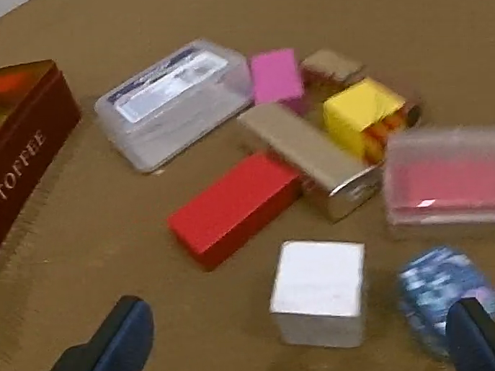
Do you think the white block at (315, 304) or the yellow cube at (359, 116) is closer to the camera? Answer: the white block
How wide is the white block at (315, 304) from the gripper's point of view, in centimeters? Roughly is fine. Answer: 3 centimeters
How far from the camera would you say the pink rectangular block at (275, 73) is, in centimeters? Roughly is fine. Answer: 30 centimeters
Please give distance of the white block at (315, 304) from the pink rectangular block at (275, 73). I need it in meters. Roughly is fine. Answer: 0.18 meters
